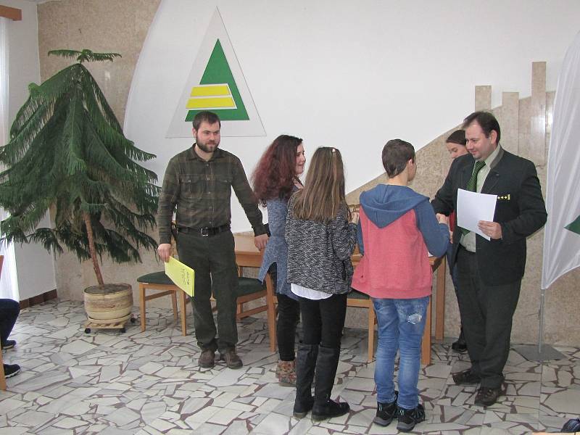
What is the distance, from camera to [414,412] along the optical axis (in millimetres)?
2770

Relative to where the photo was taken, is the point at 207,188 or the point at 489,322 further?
the point at 207,188

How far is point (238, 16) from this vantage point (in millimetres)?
4547

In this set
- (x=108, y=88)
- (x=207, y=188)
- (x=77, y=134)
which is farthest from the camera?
(x=108, y=88)

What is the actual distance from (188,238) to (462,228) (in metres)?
1.64

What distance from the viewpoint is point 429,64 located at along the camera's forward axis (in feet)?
13.2

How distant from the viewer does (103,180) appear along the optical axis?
454cm

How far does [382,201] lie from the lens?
8.19ft

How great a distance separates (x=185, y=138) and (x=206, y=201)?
5.09ft

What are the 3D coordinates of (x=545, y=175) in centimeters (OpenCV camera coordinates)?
(175, -29, 384)

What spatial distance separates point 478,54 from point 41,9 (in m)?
3.95

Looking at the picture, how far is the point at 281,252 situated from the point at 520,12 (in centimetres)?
235

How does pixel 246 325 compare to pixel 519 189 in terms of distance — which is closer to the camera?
pixel 519 189

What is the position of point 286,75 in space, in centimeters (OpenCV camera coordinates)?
(-3, -113, 445)

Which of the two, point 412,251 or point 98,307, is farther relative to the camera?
point 98,307

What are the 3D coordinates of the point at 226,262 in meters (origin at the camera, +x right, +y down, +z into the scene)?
(-0.40, 0.29, 3.55)

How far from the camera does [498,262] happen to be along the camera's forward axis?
9.32 ft

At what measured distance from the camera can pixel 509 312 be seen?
9.45 ft

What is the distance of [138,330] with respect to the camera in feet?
14.7

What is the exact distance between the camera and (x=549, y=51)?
3744 mm

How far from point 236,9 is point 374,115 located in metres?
1.44

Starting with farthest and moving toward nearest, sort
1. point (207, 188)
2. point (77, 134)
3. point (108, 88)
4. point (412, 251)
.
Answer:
point (108, 88) > point (77, 134) > point (207, 188) > point (412, 251)

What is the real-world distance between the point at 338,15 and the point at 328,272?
2.45m
